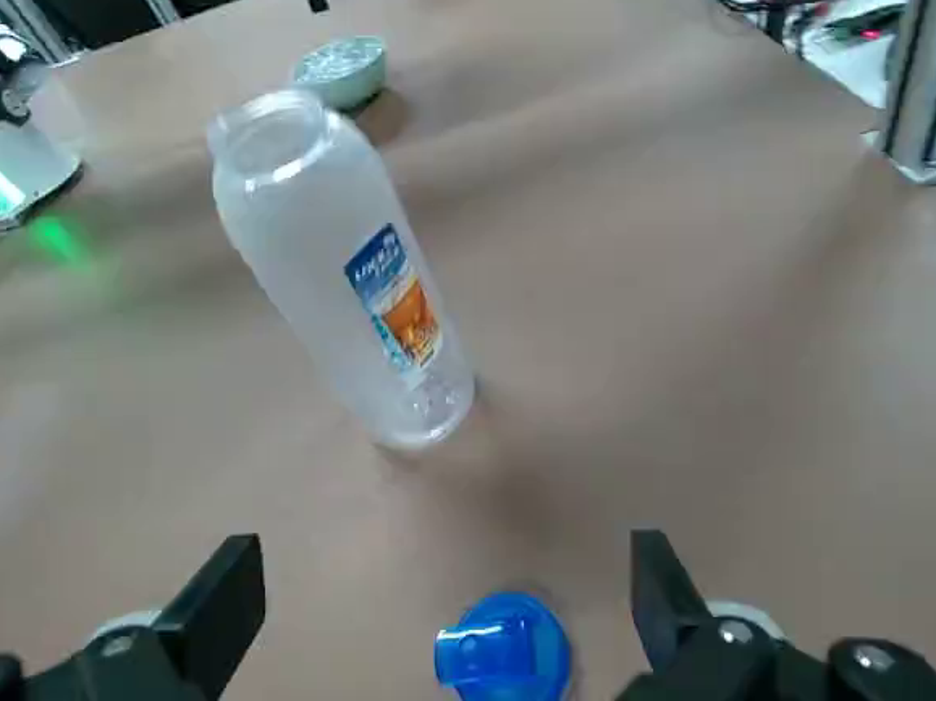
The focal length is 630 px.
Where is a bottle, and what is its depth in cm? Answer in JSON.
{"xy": [307, 201], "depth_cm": 29.7}
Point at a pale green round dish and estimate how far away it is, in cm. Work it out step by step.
Location: (343, 71)
Endpoints: (295, 72), (385, 72)
Size in pixels = 385 - 295 = 90 px
True size: about 12.2 cm
Depth = focal length * true size / size in pixels = 630 * 12.2 / 90 = 85.4 cm
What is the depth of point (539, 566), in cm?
36.8
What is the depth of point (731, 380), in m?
0.421
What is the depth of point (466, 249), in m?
0.580
